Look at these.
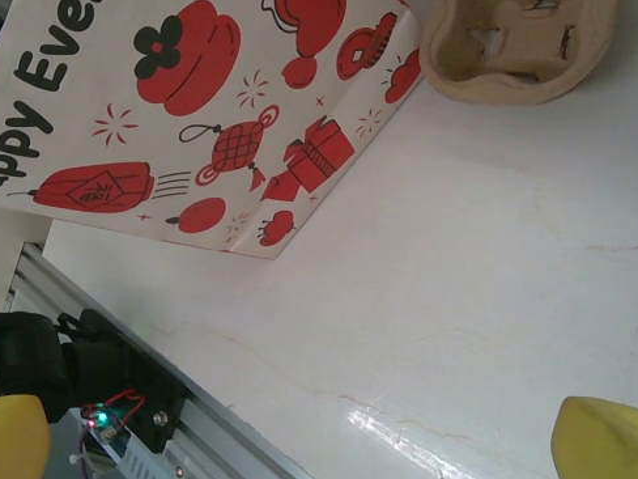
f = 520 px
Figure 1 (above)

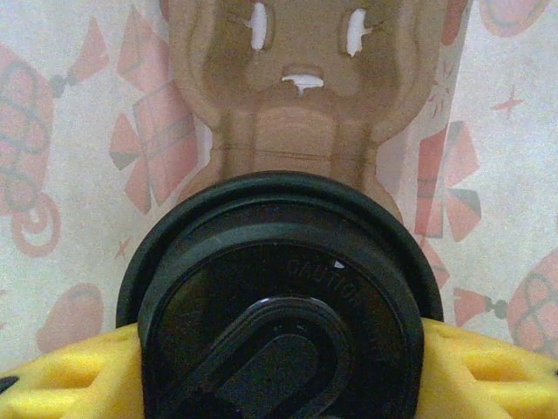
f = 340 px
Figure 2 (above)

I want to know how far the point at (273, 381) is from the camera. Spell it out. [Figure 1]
Forty-one centimetres
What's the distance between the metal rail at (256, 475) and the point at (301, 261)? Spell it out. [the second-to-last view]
Seventeen centimetres
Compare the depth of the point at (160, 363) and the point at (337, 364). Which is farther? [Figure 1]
The point at (160, 363)
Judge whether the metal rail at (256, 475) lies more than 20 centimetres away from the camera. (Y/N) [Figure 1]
Y
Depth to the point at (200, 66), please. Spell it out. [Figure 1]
Twenty-five centimetres
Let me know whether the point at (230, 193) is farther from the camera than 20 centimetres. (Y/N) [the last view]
N
